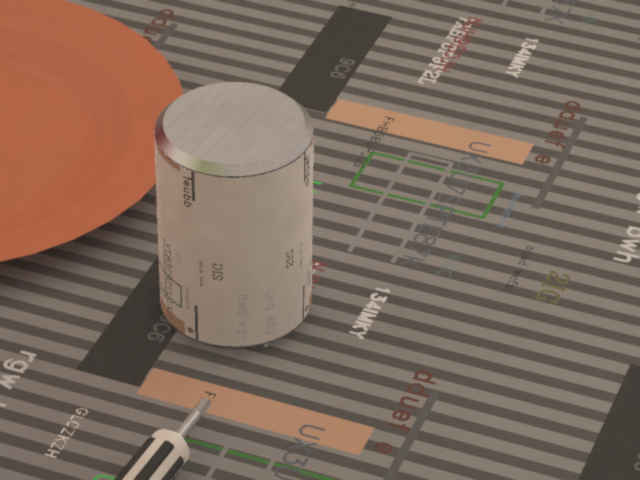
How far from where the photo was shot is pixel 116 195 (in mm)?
1264

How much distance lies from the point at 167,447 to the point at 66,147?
0.26m

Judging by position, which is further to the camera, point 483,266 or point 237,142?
point 483,266

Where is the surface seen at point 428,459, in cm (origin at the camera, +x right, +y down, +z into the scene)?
(5.0, 10.0, 113.4)

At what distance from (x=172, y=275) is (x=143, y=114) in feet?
0.56

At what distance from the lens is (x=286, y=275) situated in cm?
117.3

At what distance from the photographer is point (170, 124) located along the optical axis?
115.0 centimetres

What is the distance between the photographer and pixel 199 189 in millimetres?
1134

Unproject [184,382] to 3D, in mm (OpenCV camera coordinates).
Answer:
(-64, 67, 1174)

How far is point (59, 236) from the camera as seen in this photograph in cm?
123.3

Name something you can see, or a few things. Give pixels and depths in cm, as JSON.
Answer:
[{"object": "can", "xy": [234, 214], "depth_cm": 113.9}]

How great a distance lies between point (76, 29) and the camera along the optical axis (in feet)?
4.55

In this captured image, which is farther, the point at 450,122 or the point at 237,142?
the point at 450,122

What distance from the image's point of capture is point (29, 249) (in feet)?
4.01

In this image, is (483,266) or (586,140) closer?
(483,266)

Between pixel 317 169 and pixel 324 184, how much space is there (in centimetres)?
1.4

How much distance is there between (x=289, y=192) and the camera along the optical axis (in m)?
1.14

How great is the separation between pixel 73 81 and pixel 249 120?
23.3 centimetres
